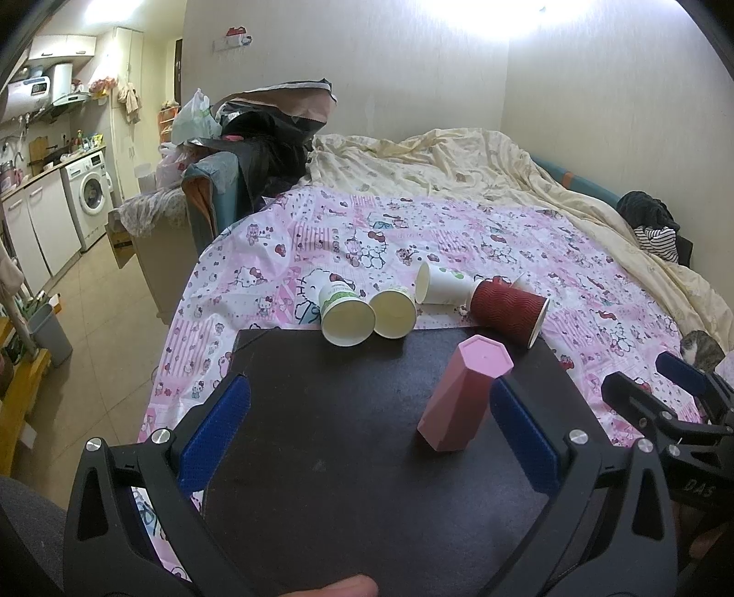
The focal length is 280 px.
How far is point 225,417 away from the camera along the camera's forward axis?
0.09 m

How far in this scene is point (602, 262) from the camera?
664 mm

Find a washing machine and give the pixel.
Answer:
(90,198)

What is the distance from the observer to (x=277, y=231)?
0.56m

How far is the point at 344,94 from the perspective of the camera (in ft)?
4.30

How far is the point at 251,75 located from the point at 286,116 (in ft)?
1.87

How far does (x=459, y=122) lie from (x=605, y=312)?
1520 millimetres

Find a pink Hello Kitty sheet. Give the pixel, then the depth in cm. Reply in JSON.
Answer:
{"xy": [413, 239], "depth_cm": 64.6}

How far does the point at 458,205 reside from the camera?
0.91 metres

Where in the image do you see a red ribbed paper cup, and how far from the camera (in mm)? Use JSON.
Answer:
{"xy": [509, 312], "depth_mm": 390}

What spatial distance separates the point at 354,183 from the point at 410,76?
0.94 meters

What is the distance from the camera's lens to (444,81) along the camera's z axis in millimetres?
1323

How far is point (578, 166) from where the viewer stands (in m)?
1.01

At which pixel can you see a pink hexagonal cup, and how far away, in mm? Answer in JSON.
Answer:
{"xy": [464, 395], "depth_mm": 217}

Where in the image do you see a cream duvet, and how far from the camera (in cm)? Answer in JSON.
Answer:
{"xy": [459, 161], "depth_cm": 132.2}

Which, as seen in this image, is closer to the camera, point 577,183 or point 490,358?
point 490,358

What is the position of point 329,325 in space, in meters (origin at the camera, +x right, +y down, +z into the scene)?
(-0.050, 0.040, 0.355)

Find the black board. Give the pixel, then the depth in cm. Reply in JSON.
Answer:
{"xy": [358, 459], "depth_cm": 24.7}

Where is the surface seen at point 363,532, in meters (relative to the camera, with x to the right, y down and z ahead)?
(-0.004, 0.210, 0.184)

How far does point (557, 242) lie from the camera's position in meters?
0.73

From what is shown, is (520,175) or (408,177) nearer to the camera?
(408,177)

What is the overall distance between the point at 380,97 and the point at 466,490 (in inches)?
68.81
